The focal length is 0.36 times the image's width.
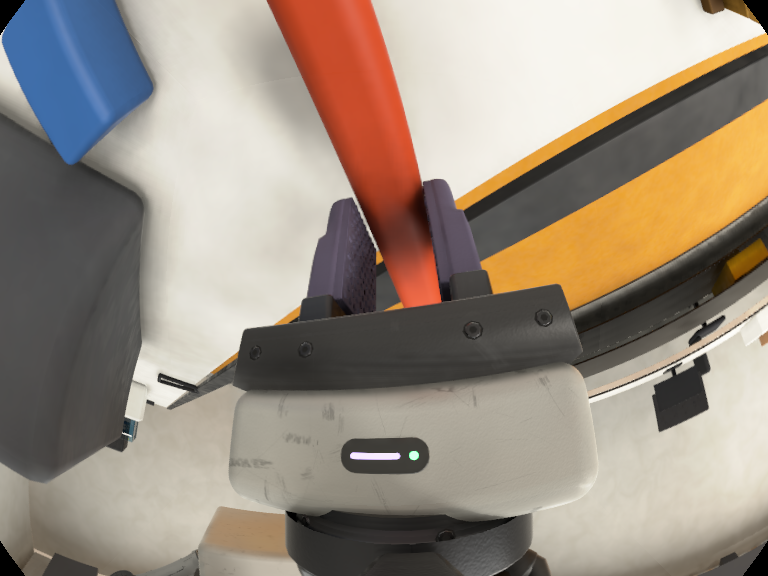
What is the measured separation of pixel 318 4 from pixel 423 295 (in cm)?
15.6

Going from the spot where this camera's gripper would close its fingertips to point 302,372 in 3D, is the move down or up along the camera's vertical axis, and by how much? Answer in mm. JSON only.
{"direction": "down", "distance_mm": 54}

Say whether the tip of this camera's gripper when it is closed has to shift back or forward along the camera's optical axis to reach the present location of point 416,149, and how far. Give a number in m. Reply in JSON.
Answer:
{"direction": "forward", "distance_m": 0.032}

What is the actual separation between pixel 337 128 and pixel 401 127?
0.022 meters

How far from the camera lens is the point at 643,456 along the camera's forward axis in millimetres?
1981

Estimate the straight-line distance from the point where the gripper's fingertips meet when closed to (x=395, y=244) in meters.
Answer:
0.012

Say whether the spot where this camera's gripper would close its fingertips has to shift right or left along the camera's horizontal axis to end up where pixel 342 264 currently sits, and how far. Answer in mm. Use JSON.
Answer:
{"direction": "left", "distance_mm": 20}

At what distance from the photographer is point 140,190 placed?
0.528ft

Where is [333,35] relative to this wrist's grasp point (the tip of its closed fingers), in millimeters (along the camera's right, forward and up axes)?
(-21, -72, 40)

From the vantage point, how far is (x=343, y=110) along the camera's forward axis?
0.077m

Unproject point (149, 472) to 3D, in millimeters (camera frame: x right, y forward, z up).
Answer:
(-3530, 2422, -2777)

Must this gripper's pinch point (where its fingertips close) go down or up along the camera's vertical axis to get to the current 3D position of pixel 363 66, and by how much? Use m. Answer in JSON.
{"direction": "up", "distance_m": 0.035}

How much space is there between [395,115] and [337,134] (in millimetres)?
21

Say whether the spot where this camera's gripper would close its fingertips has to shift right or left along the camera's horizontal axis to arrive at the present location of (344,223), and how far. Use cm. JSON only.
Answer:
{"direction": "left", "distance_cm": 2.1}

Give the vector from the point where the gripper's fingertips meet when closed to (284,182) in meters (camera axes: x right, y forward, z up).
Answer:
(-0.076, 0.049, 0.042)

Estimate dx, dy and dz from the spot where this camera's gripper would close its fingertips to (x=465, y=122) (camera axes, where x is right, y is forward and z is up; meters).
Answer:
(0.043, 0.014, 0.067)

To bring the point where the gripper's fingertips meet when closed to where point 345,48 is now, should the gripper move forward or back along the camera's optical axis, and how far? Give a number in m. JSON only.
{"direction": "back", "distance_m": 0.068}

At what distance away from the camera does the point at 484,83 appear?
0.119 m

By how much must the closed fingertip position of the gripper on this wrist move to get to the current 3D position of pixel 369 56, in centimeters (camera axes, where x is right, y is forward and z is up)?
(-1.0, -6.5, 3.7)

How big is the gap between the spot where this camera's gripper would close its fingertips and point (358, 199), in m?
0.022
